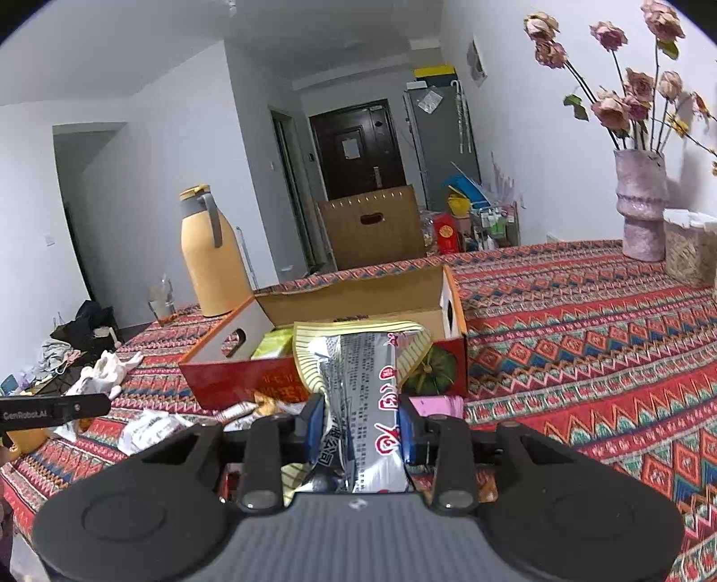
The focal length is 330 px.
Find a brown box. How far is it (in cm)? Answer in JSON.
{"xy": [374, 227], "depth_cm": 128.4}
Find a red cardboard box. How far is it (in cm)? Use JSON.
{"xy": [424, 296], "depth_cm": 50.6}
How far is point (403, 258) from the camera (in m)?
1.321
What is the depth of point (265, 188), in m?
2.929
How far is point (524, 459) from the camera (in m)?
0.066
